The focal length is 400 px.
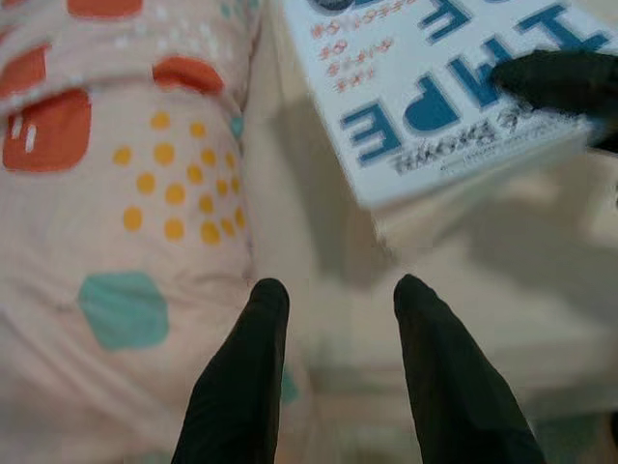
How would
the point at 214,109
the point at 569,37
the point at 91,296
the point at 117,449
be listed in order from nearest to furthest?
the point at 569,37 < the point at 91,296 < the point at 117,449 < the point at 214,109

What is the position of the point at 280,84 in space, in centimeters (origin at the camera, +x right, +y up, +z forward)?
(-3.5, 15.8, 42.4)

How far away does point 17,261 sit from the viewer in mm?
236

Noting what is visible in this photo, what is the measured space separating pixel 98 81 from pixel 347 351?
0.859ft

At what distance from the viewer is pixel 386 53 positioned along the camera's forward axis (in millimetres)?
216

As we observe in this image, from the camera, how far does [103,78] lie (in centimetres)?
27.9

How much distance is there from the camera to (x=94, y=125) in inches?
10.56

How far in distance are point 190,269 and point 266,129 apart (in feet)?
0.667

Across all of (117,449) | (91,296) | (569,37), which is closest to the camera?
(569,37)

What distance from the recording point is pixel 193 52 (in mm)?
324

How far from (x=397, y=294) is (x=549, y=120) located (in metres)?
0.121

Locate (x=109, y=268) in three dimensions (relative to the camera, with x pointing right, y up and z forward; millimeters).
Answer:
(-121, -22, 235)

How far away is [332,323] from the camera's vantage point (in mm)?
293

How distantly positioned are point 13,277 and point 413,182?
236 millimetres

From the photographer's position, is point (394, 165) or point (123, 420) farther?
point (123, 420)

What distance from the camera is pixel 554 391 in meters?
0.280

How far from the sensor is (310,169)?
1.181 ft

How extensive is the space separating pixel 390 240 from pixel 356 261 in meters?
0.121

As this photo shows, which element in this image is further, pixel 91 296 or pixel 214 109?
pixel 214 109

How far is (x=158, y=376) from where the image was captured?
23.1cm

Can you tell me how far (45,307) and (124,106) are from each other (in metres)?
0.142

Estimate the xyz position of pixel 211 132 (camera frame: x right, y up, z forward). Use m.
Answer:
(-0.077, 0.075, 0.301)

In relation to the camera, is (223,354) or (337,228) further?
(337,228)
